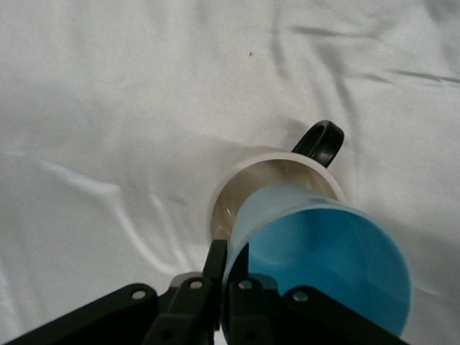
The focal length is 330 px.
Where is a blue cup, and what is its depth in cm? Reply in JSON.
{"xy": [307, 238], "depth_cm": 21.5}
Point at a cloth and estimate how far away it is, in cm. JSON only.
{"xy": [140, 60], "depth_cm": 28.7}
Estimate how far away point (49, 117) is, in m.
0.289
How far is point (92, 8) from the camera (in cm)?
28.2
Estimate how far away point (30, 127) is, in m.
0.289
